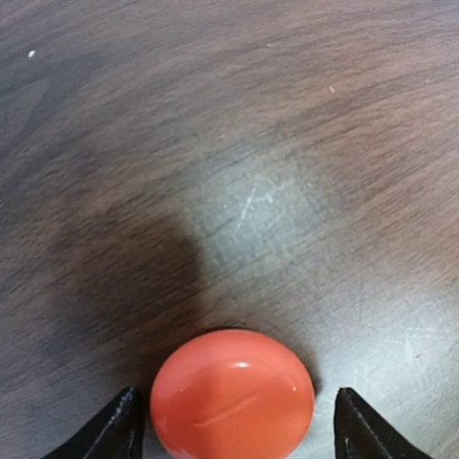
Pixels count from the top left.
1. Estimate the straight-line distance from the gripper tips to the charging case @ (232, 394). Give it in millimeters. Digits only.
15
